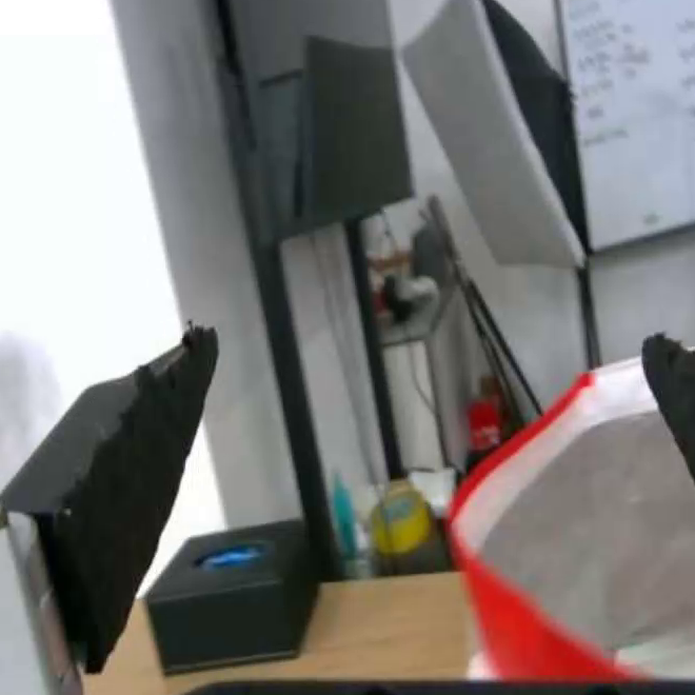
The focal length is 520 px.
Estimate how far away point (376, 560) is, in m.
1.02
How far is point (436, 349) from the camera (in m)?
1.96
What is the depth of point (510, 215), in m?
1.70
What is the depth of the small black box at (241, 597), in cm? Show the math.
Real size ≈ 22.3 cm
Opposite edges: (148, 615), (318, 583)
Size in the image = √((318 − 148)² + (615 − 583)²) = 173 px
Distance = focal length × real size ÷ size in the image = 520 × 22.3 ÷ 173 = 67.0 cm
